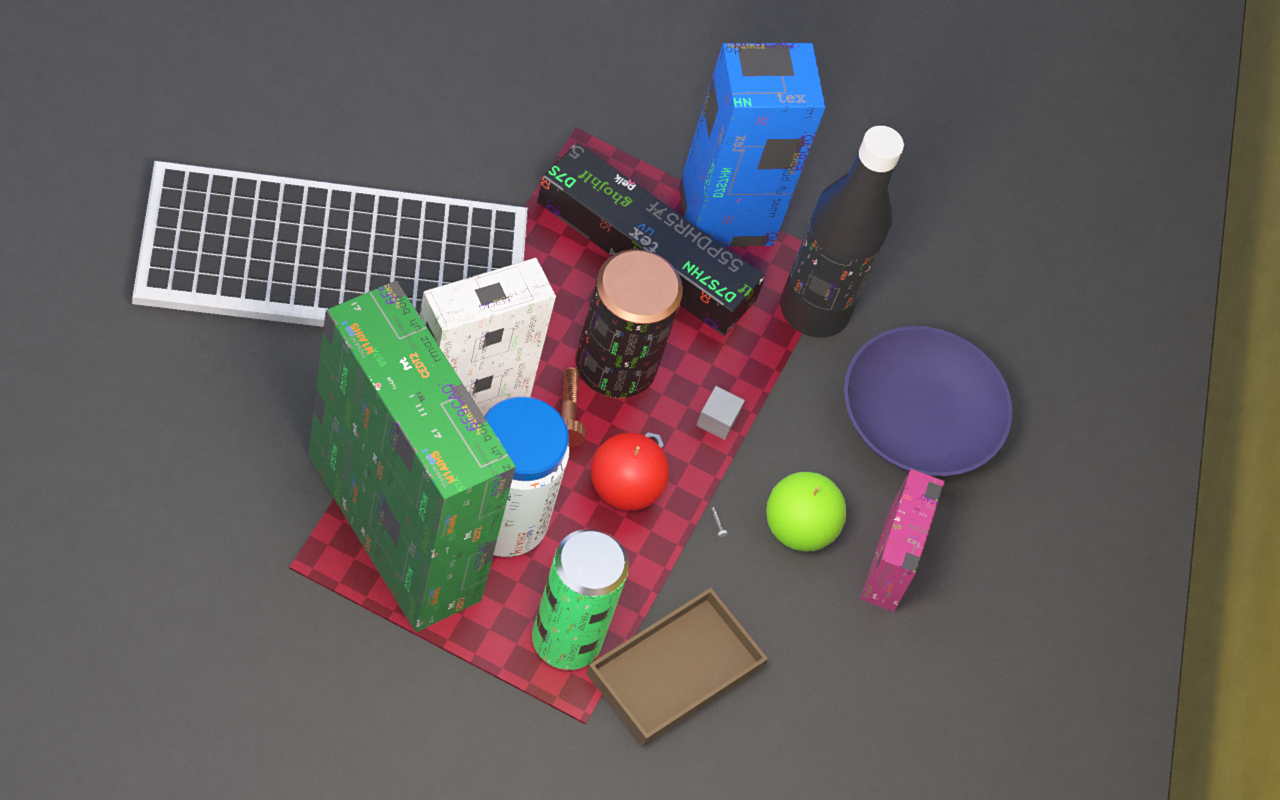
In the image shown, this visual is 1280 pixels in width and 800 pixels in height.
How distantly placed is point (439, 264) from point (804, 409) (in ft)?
1.029

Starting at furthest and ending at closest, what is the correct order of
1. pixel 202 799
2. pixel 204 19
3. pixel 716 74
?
pixel 204 19
pixel 716 74
pixel 202 799

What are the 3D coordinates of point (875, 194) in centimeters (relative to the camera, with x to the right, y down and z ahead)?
(17.8, -15.6, 200.9)

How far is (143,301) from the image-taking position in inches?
81.22

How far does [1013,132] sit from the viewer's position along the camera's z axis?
2.302 metres

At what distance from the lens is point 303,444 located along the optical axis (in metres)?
2.035

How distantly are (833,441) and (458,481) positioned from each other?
423 mm

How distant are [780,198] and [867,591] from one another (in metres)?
0.331

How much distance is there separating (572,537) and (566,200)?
376mm

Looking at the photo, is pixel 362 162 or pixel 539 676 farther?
pixel 362 162

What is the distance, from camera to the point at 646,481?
200.9 cm

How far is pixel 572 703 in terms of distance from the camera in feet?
6.430

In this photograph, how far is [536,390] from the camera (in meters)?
2.090

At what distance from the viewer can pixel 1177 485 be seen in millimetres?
2147

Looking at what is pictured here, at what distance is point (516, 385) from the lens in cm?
203.2

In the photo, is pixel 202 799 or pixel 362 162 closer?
pixel 202 799

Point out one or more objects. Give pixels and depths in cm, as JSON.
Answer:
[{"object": "bolt", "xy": [571, 407], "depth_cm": 206.4}, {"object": "keyboard", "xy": [307, 243], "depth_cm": 210.4}]

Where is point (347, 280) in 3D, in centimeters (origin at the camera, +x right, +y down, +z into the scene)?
(-23.1, -9.4, 209.2)
